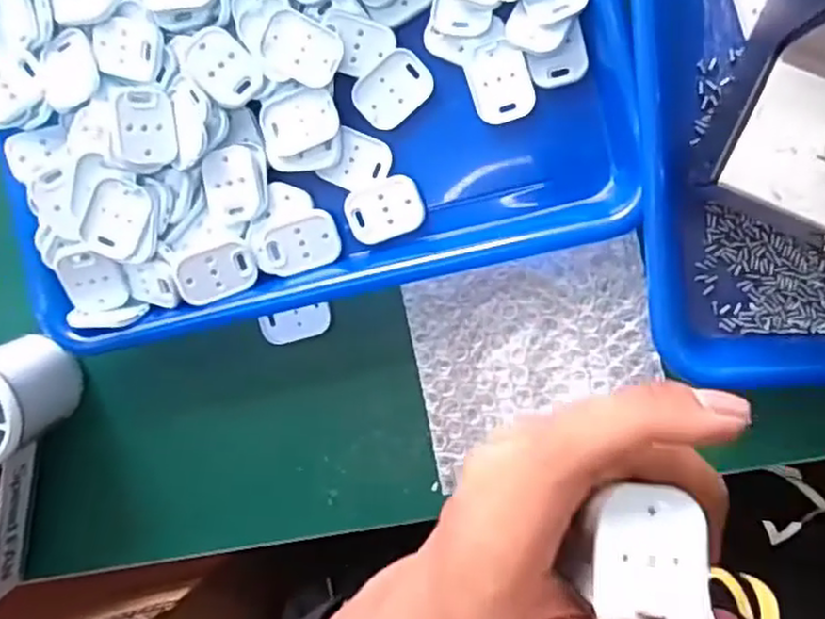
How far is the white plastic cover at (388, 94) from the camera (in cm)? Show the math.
Opposite edges: (362, 116), (424, 64)
Actual size ≈ 4.1 cm
Apparent size = √((424 - 362)² + (116 - 64)²) = 81 px
Focal length ≈ 710 px
Depth = focal length × actual size / apparent size = 710 × 4.1 / 81 = 35.9 cm
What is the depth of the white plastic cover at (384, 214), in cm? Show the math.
Opposite edges: (347, 224), (420, 196)
Actual size ≈ 4.1 cm
Apparent size = √((420 - 347)² + (224 - 196)²) = 78 px
Depth = focal length × actual size / apparent size = 710 × 4.1 / 78 = 37.3 cm
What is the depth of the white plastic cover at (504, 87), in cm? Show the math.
Opposite edges: (489, 42), (514, 121)
Actual size ≈ 4.2 cm
Apparent size = √((514 - 489)² + (121 - 42)²) = 83 px
Depth = focal length × actual size / apparent size = 710 × 4.2 / 83 = 35.9 cm
